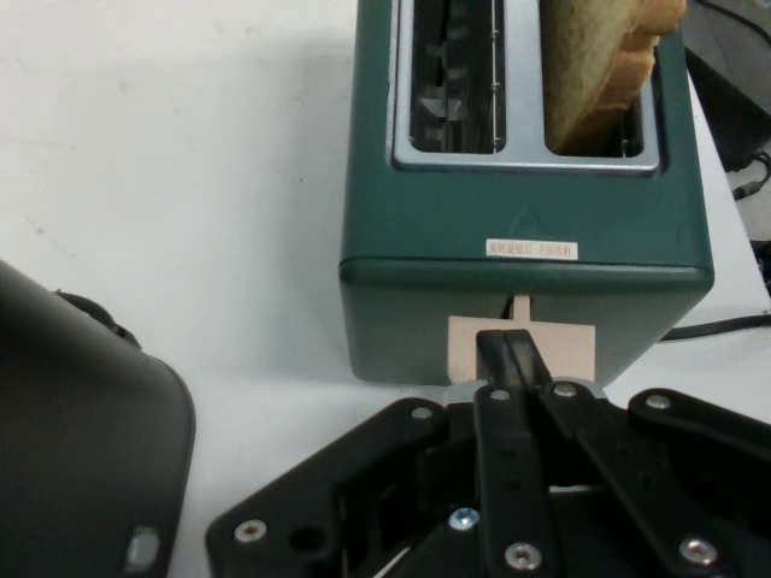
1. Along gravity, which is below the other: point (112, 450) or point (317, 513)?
point (112, 450)
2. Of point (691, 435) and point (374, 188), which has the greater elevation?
point (691, 435)
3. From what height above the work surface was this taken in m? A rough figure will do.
around 0.38 m
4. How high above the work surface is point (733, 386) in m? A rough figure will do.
around 0.00 m
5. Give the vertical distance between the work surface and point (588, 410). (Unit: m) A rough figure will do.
around 0.23 m
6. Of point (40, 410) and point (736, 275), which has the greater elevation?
point (40, 410)
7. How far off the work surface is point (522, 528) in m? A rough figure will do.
around 0.27 m
